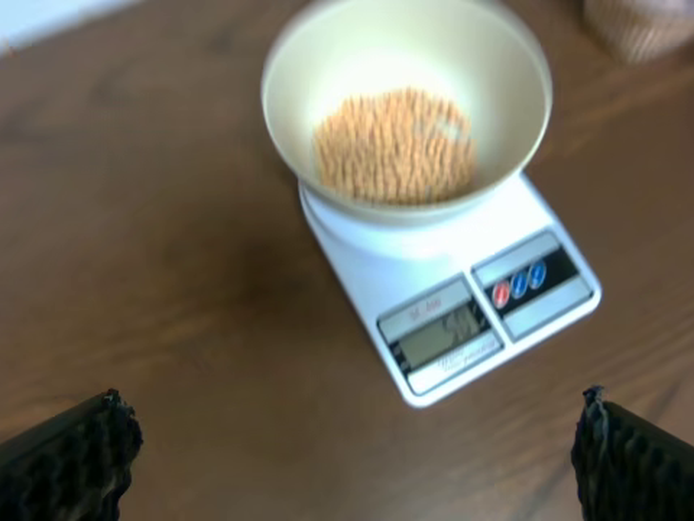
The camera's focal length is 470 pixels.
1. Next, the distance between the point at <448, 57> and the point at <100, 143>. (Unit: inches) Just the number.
11.3
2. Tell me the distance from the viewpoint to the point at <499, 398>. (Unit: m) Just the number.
0.301
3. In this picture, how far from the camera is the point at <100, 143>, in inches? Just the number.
15.5
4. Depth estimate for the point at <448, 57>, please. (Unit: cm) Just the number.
32.3
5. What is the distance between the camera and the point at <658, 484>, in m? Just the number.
0.073
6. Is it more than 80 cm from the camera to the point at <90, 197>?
No.
